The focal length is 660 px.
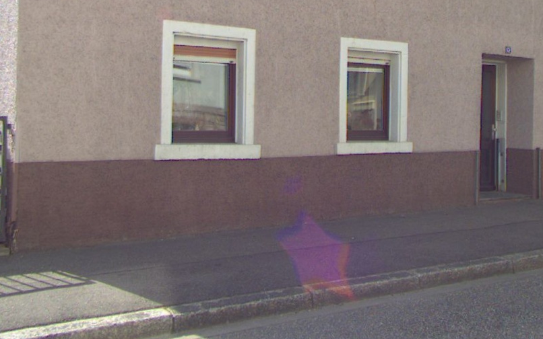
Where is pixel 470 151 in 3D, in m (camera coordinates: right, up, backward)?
(2.96, 0.28, -10.17)

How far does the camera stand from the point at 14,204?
20.5 ft

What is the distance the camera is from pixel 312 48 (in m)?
8.26

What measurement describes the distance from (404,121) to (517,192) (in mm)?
2866

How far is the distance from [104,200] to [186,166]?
1.01 meters

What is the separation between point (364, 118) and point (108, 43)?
4.23 meters

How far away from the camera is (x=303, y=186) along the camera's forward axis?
27.6 feet

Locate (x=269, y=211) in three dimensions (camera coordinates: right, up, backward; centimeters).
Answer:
(-3, -48, -807)

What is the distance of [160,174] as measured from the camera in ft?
23.6

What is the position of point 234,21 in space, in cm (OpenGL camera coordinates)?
(-44, 165, -753)

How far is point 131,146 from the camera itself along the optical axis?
6969 mm

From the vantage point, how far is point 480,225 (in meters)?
8.39

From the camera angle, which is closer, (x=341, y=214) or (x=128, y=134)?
(x=128, y=134)

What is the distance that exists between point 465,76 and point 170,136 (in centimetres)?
484

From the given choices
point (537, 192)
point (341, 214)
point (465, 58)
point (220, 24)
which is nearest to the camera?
point (220, 24)

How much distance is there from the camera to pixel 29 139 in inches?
249

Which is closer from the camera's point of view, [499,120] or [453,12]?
[453,12]

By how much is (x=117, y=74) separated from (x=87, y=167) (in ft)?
3.20

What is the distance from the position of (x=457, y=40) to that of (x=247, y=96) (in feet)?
12.4

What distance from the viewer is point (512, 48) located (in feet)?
34.9

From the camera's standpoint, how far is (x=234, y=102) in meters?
7.86

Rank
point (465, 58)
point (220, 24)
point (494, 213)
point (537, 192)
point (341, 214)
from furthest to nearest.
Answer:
point (537, 192) > point (465, 58) > point (494, 213) > point (341, 214) > point (220, 24)

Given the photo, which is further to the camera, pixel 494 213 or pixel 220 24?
pixel 494 213
